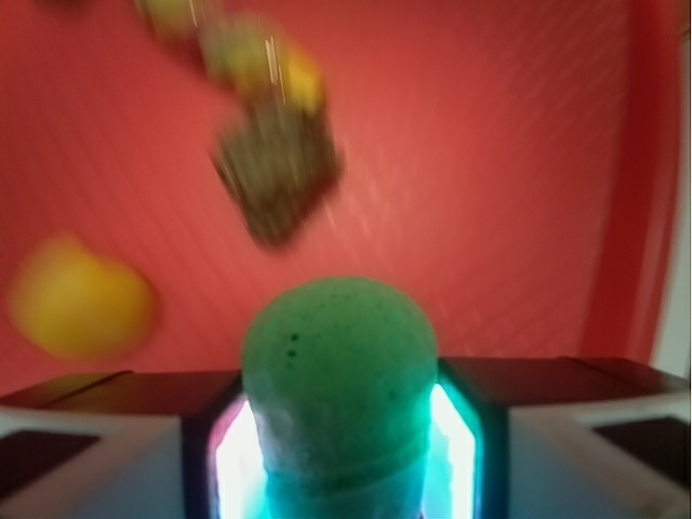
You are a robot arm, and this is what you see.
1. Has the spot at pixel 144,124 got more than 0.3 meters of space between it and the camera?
Nope.
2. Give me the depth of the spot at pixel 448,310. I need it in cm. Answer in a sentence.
The z-distance from the camera to the spot at pixel 448,310 is 12.7 centimeters.
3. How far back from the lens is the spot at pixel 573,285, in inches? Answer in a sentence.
The spot at pixel 573,285 sits 5.0 inches from the camera.
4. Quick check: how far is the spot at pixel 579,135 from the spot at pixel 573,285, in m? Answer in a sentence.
The spot at pixel 579,135 and the spot at pixel 573,285 are 0.057 meters apart.
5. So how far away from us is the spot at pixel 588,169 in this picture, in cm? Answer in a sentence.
Looking through the camera, the spot at pixel 588,169 is about 12.7 centimeters away.
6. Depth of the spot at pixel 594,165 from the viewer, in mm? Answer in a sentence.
The spot at pixel 594,165 sits 127 millimeters from the camera.
